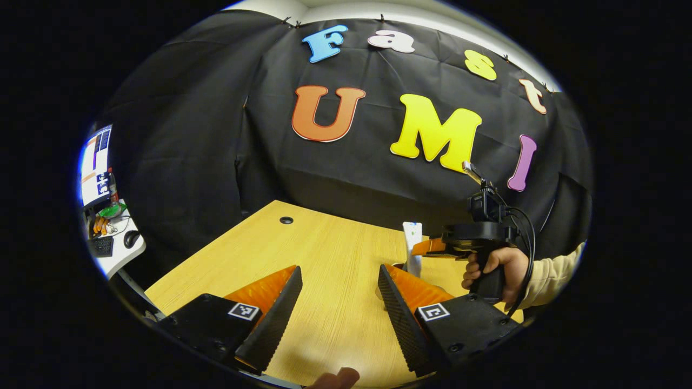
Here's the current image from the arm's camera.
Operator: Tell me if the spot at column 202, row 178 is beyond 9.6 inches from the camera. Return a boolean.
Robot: true
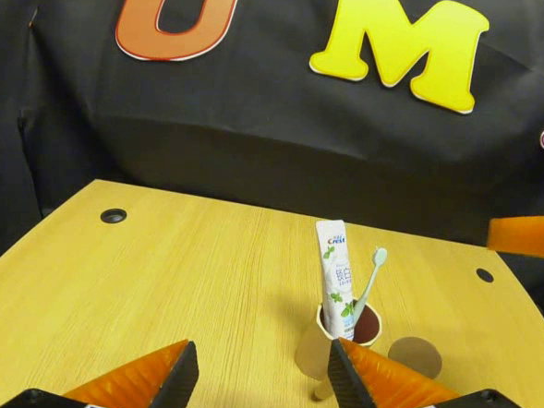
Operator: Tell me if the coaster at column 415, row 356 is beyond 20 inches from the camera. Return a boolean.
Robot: false
